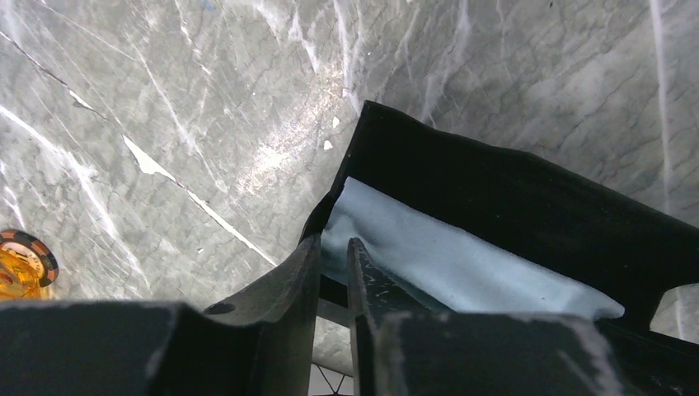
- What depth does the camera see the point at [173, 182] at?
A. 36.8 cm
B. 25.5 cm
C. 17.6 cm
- C
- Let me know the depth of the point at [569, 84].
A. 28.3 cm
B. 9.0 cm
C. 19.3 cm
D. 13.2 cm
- D
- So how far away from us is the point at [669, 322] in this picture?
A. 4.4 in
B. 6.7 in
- B
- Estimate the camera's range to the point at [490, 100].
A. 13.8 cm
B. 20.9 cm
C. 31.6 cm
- A
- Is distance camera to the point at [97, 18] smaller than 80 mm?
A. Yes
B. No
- B
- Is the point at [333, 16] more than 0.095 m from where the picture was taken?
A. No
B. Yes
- B
